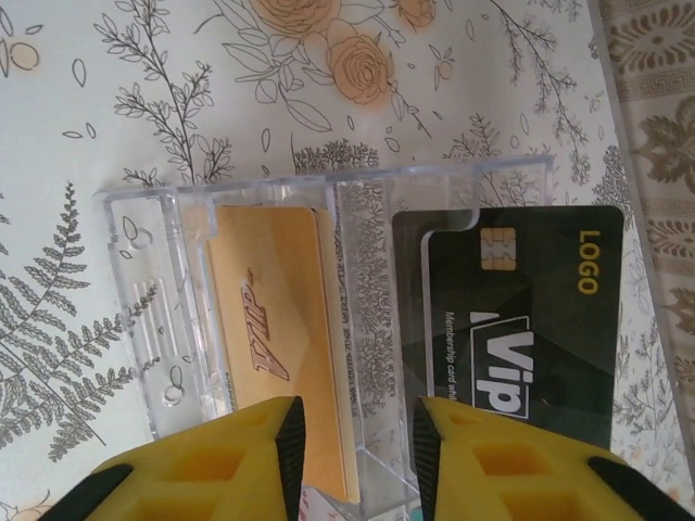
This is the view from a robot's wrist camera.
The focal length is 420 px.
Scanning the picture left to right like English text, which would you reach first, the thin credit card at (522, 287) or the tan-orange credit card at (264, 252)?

the tan-orange credit card

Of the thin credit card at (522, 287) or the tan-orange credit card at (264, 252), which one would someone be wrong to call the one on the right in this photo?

the tan-orange credit card

